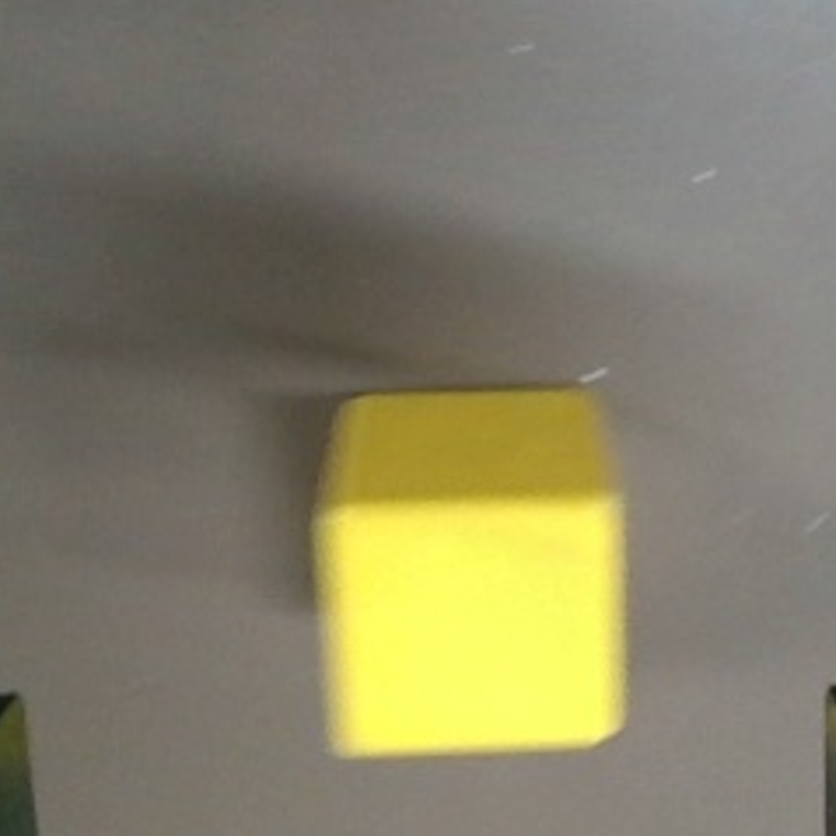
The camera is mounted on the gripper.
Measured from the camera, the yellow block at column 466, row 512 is 23.4cm away.
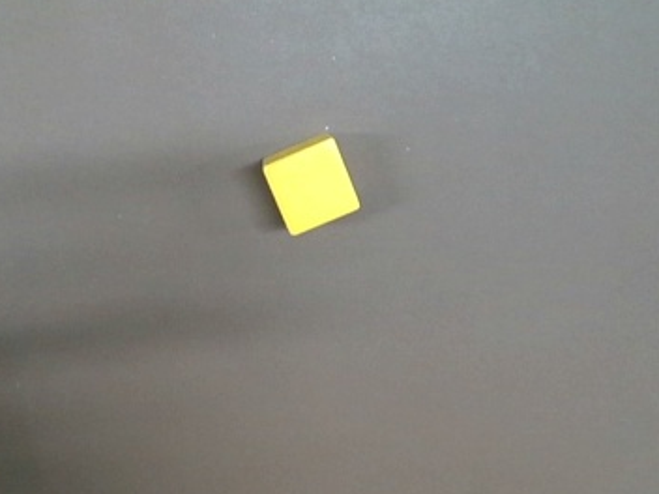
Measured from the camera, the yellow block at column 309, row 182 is 46.7cm away.
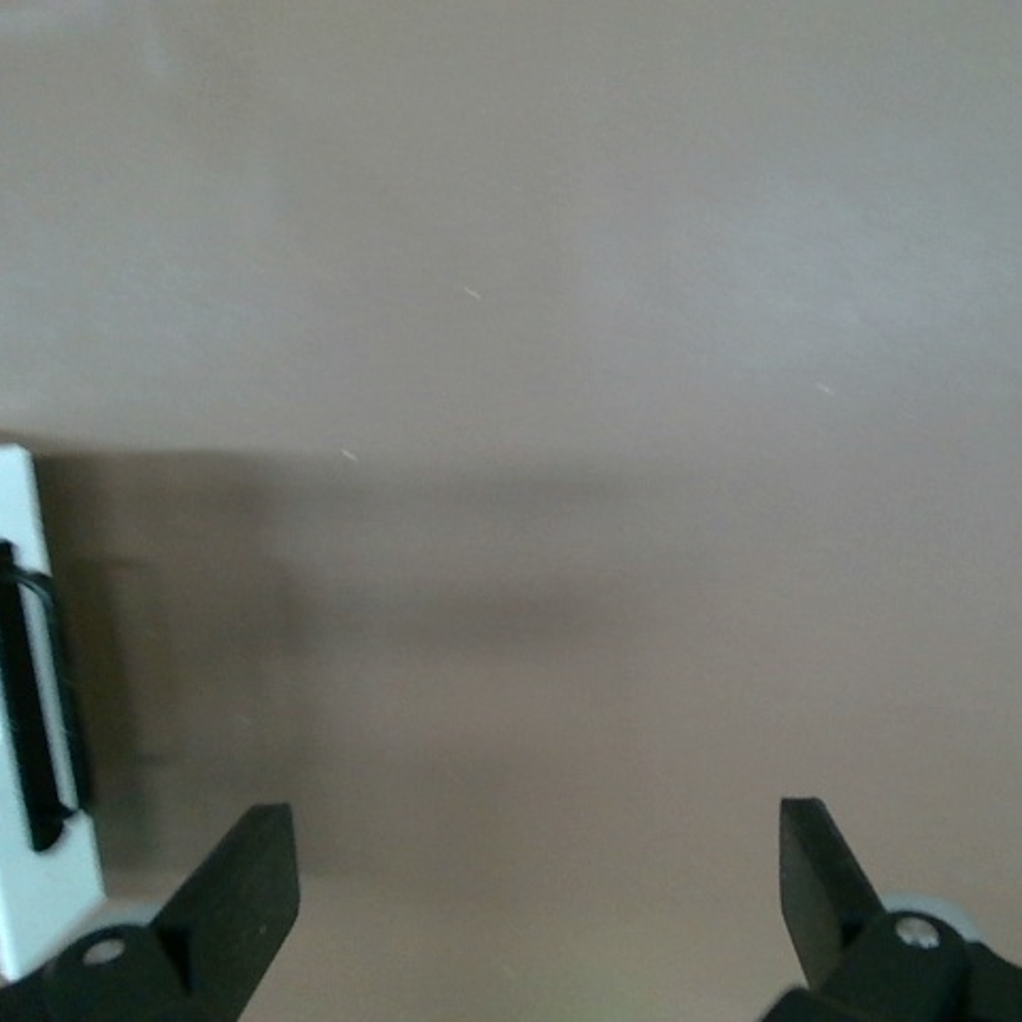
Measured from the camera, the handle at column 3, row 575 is 48.6cm away.
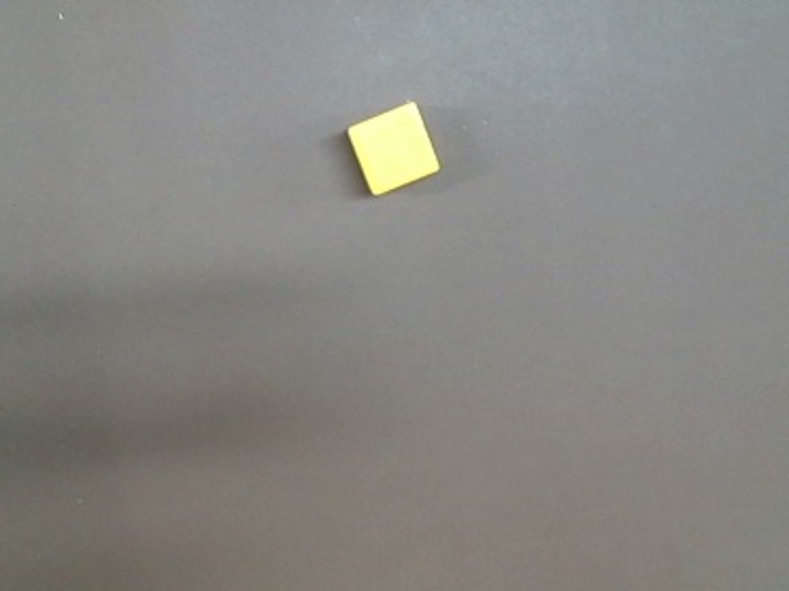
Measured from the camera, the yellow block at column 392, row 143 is 56.3cm away.
